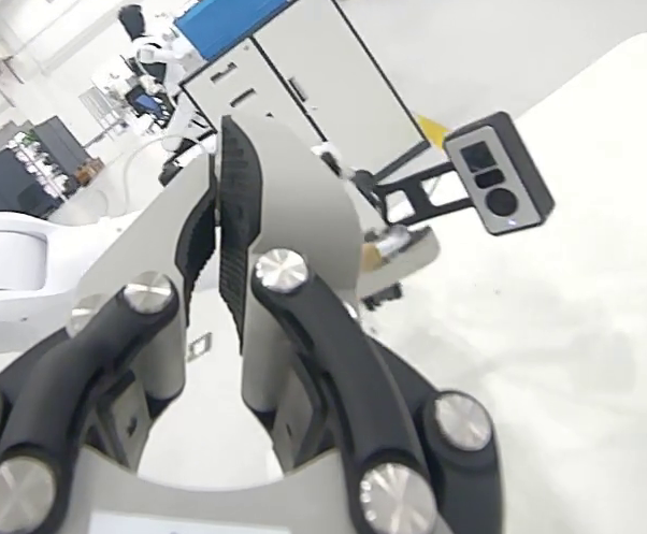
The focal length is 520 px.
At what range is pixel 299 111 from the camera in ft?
7.25

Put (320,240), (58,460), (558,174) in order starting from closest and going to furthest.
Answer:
(58,460)
(320,240)
(558,174)

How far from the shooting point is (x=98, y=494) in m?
0.07

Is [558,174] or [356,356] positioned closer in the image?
[356,356]

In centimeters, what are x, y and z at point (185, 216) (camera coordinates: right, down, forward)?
(-2.9, -1.1, 11.2)

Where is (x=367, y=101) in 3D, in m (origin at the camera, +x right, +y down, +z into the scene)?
(0.221, -0.741, 2.278)

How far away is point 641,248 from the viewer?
43.2 centimetres

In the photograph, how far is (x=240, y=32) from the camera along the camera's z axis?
2053 millimetres

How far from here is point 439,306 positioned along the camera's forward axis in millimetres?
518

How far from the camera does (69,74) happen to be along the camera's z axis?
5.94 m

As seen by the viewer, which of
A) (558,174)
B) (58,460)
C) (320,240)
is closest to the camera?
(58,460)

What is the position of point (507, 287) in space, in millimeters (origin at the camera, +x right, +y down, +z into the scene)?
(153, 11, 486)

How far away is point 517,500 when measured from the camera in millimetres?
361

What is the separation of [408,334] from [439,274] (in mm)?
74

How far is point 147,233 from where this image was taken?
0.351 feet

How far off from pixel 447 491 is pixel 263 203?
0.188 feet

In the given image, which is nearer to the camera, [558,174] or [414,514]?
[414,514]

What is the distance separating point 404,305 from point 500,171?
0.24m

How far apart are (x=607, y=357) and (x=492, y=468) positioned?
0.34 metres

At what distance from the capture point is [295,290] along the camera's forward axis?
0.324 ft

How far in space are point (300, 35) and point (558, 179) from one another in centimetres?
181.2

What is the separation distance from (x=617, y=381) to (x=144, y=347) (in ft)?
1.17
